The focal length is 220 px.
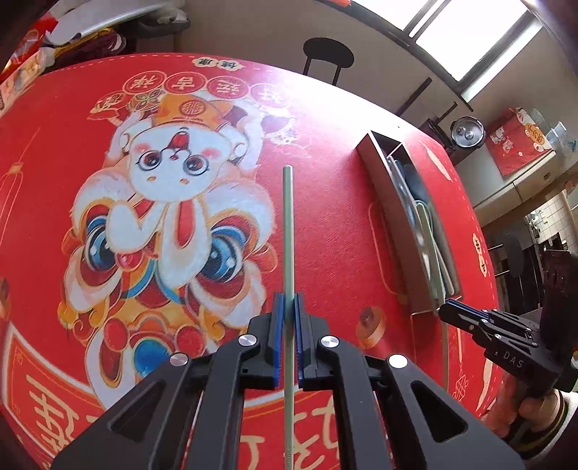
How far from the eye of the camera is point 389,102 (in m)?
1.12

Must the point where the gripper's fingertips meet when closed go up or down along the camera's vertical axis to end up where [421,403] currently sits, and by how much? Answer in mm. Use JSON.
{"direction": "down", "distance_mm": 18}

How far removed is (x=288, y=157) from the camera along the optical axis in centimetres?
26.3

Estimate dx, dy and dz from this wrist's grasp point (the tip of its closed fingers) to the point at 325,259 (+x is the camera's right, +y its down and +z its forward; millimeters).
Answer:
(39, -16, 94)

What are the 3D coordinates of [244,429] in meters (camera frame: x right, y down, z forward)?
(-0.035, 0.155, 0.132)

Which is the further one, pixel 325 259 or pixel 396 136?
pixel 396 136

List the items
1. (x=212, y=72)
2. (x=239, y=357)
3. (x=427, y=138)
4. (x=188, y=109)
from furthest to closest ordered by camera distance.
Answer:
(x=427, y=138) → (x=212, y=72) → (x=188, y=109) → (x=239, y=357)

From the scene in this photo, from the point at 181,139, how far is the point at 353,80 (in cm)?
122.0

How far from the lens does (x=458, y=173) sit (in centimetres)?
142.1

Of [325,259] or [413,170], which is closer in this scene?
[325,259]

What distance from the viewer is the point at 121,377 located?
0.373 ft

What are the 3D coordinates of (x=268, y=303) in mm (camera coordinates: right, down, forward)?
(-16, 54, 185)

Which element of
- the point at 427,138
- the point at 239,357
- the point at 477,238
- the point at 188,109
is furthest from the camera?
the point at 427,138

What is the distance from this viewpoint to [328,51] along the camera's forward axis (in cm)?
64.0

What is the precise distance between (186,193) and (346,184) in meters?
0.20

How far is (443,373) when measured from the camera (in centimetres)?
22.3

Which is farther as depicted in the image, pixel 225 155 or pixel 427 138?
pixel 427 138

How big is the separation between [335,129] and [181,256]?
0.993 feet

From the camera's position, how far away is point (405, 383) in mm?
52

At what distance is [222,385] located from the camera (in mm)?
52

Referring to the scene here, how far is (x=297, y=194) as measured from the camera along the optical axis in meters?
0.24

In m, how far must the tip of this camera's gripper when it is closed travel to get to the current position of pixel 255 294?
0.06

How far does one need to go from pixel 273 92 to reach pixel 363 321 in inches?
14.47

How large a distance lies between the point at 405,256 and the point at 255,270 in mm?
185

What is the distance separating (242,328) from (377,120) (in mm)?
490

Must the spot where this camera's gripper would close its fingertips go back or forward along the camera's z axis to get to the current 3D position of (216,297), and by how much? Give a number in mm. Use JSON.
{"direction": "forward", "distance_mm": 41}

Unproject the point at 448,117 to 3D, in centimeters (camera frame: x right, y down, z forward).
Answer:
(119.8, -91.6, 113.4)
